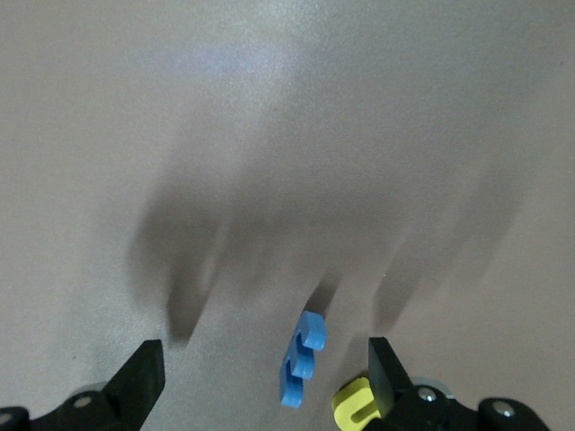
small blue letter (x, y) - (x=300, y=368)
camera-to-pixel (x=60, y=215) distance - 14 cm
the yellow letter located at (x=353, y=406) depth estimate - 16 cm
